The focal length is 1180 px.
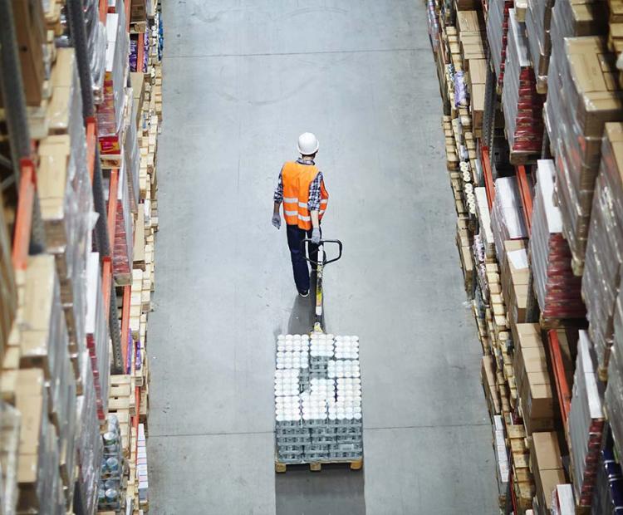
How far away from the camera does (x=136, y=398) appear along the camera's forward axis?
1102 cm

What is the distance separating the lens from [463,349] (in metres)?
12.1

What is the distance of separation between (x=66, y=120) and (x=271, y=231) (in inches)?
248

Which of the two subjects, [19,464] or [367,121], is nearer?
[19,464]

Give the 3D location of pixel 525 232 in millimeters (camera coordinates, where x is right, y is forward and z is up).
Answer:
(1920, 10562, 227)

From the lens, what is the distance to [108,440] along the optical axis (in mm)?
9008

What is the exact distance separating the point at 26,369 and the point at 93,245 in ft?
11.2

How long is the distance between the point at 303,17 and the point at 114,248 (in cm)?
756

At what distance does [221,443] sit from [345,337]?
62.5 inches

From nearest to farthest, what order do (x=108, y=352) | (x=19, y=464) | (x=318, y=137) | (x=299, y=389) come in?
(x=19, y=464)
(x=108, y=352)
(x=299, y=389)
(x=318, y=137)

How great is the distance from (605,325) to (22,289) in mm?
3502

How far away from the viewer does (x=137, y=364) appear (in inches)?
429

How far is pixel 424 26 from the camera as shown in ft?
53.8

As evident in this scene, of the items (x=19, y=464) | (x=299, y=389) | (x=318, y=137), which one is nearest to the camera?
(x=19, y=464)

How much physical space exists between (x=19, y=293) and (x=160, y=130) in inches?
347

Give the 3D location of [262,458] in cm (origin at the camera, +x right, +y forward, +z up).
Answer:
(-47, 1122, -192)

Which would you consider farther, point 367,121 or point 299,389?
point 367,121

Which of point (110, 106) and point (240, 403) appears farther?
point (240, 403)

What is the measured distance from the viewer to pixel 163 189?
1397cm

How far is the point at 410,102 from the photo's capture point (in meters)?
15.1

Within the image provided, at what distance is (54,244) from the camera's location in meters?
6.73

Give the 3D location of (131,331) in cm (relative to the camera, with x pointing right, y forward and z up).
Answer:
(-162, 1061, -67)

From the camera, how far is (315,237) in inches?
465
